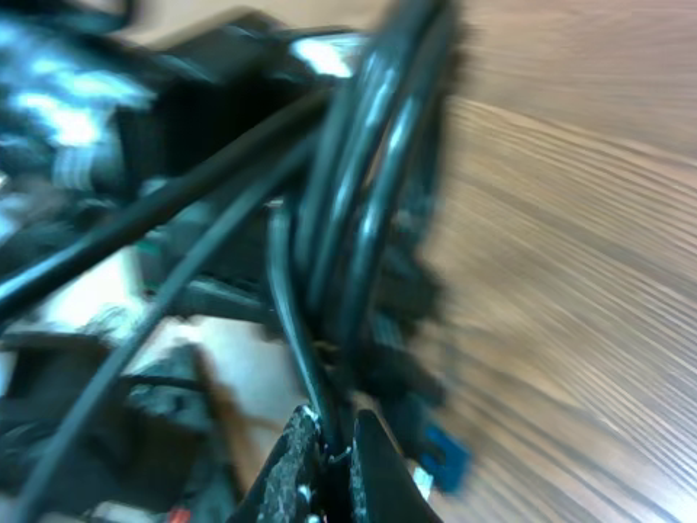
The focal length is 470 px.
From where the picture was taken, the spot at 173,430 is about 0.330 meters away.
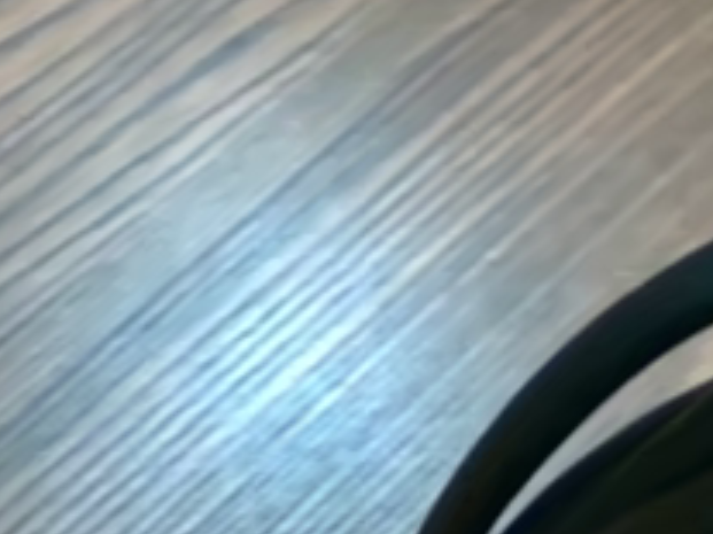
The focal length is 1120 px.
From where the picture was taken, the spot at 342,473 is about 0.233 meters away.
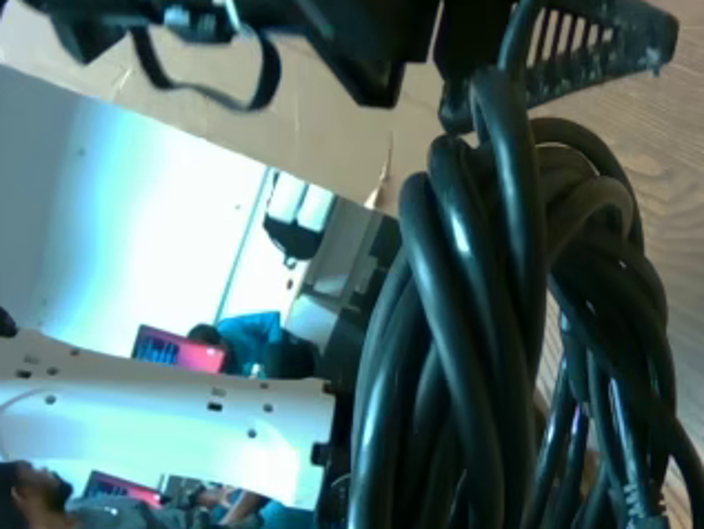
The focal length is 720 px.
From where the picture was taken, the spot at 689,247 is about 0.423 meters away.
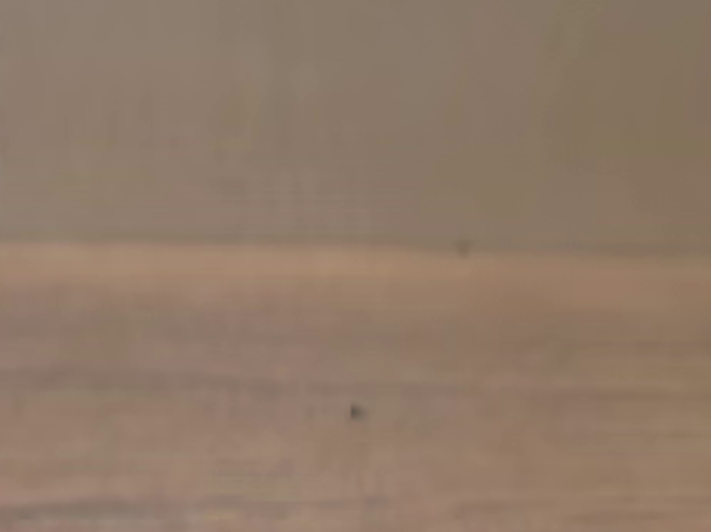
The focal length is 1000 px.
From where the picture was taken, the spot at 41,392 is about 0.468 meters away.
